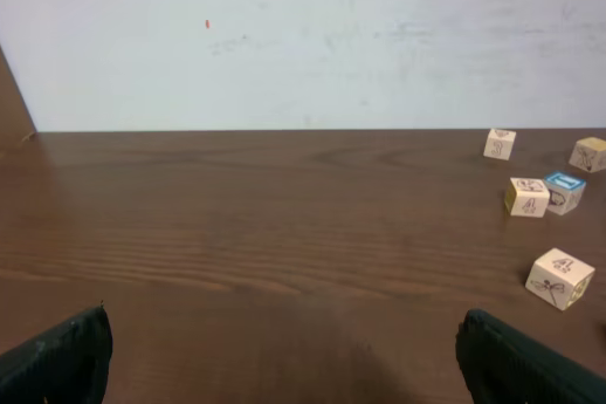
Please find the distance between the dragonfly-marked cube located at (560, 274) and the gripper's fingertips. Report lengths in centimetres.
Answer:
28.0
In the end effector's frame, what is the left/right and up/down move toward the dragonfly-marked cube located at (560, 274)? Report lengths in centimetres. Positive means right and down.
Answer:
(20.7, 10.6)
